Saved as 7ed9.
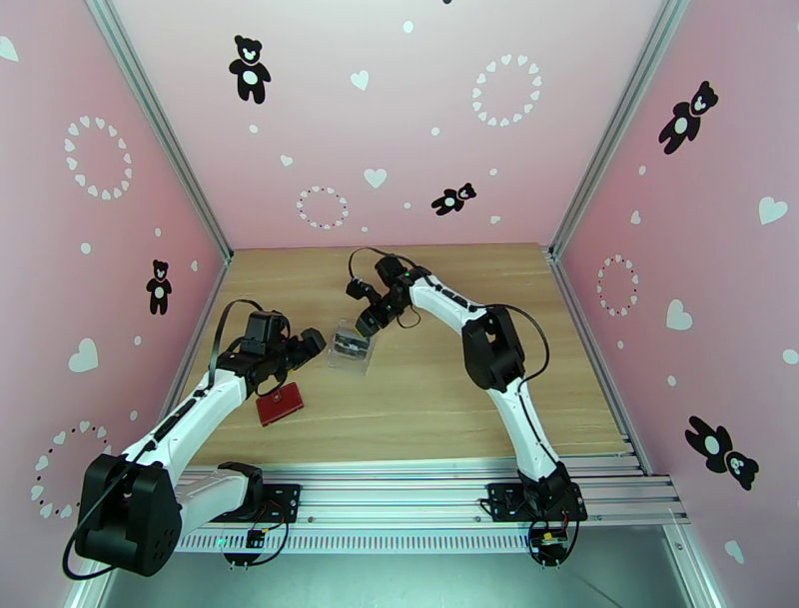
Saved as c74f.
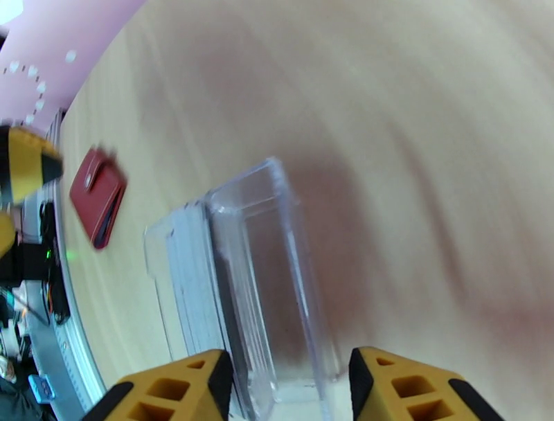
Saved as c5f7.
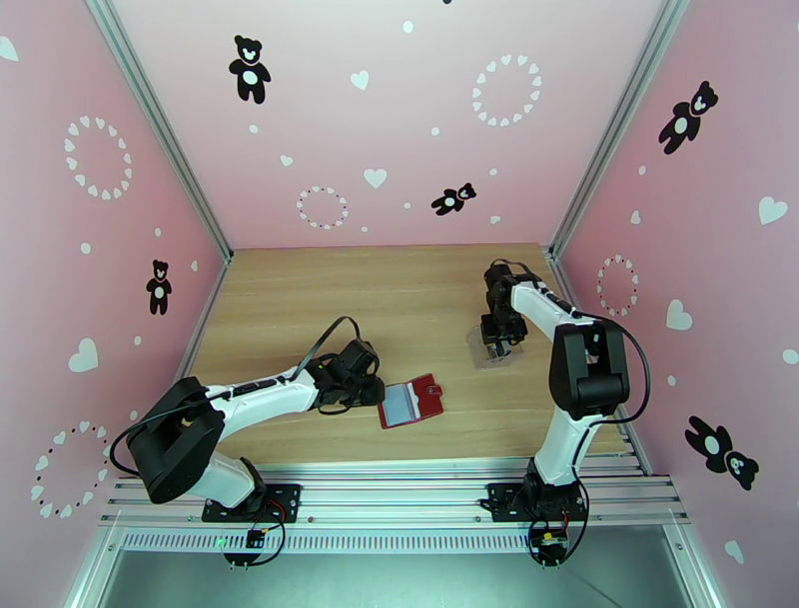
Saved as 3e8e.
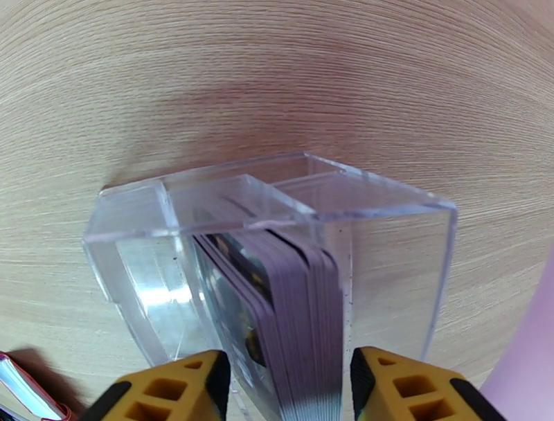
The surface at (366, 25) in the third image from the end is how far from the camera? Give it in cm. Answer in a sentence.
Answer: The camera is 14.7 cm from the surface at (366, 25) in the third image from the end.
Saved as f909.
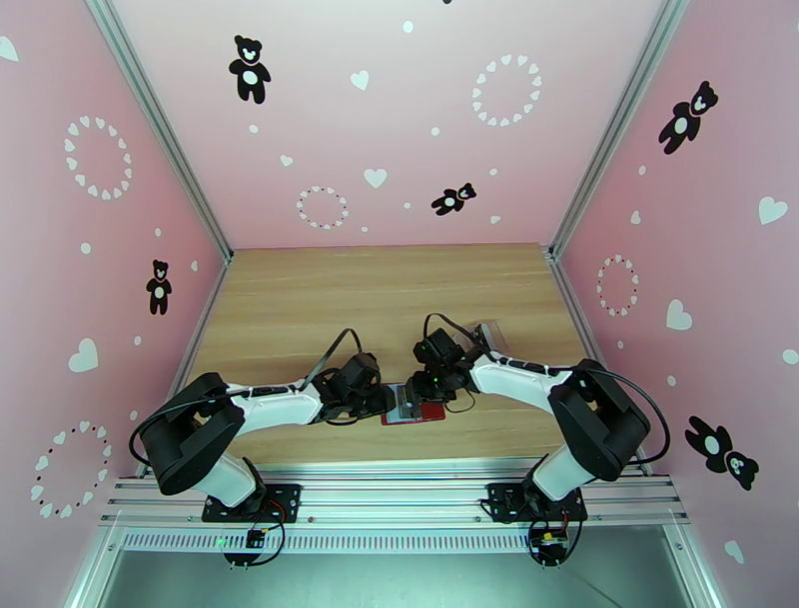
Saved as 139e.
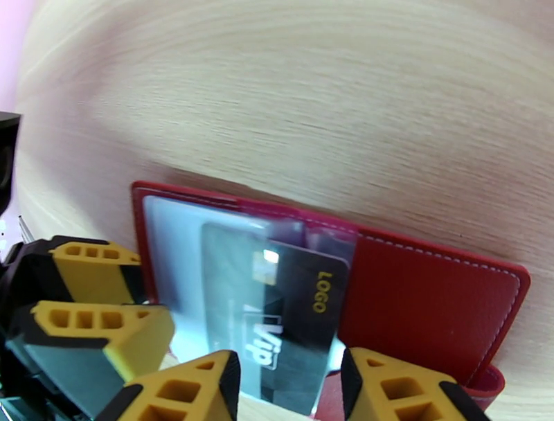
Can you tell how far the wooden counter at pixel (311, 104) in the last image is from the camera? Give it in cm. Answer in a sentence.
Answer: The depth is 8.4 cm.
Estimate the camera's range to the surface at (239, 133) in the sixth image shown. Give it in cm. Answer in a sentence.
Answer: I'd say 9.8 cm.
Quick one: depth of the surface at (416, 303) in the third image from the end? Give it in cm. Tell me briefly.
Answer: Somewhere near 15.9 cm.
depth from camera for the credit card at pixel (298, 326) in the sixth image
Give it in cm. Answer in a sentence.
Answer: That's 9.7 cm.
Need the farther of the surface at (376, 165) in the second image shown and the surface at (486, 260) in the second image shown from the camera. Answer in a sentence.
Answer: The surface at (376, 165) in the second image shown, it's more distant.
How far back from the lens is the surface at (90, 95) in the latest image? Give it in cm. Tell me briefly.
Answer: Approximately 14.1 cm.
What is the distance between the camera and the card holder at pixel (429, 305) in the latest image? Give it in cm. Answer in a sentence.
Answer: The camera is 7.7 cm from the card holder at pixel (429, 305) in the latest image.
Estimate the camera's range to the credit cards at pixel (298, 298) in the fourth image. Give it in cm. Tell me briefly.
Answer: Looks like 6.4 cm.
